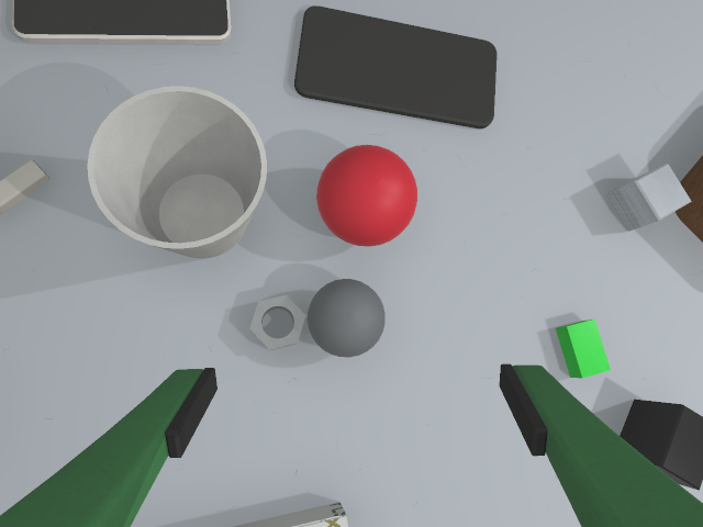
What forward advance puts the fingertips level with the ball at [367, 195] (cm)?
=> 20.6 cm.
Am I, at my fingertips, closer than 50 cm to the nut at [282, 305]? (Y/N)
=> Y.
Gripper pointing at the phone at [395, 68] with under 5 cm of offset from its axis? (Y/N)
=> N.
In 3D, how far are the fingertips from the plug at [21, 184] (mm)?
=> 312 mm.
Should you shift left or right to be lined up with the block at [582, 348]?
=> Right.
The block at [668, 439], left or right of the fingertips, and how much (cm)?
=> 19.7 cm to the right.
